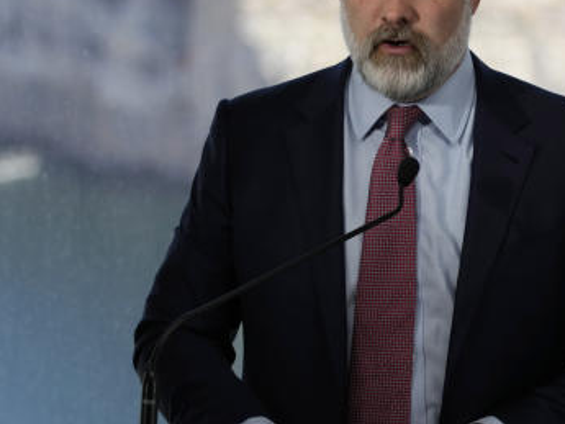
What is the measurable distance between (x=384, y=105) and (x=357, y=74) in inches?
3.4

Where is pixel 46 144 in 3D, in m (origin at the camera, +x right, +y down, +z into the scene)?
(-0.48, -0.14, 5.91)

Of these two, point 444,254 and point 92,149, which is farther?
point 92,149

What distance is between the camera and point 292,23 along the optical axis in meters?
5.81

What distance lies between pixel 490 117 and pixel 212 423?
715 mm

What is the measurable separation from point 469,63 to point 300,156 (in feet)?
1.18

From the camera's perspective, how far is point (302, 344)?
395cm

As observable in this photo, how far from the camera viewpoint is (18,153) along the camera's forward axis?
5915 millimetres

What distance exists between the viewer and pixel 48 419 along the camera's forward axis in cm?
600

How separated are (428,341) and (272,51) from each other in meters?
1.92

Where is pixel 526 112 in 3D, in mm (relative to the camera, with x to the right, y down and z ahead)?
(353, -145, 4158)

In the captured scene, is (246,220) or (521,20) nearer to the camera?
(246,220)

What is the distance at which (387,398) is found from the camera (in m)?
3.94

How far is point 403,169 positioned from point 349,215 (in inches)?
36.7

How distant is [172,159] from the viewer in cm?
590

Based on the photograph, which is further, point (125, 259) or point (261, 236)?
point (125, 259)

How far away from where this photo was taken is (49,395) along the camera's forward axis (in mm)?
6006

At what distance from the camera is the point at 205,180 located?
4.15 m

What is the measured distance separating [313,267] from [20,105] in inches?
79.7

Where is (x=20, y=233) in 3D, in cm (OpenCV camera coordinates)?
(-54, 4, 595)

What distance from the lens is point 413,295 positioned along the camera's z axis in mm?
3963
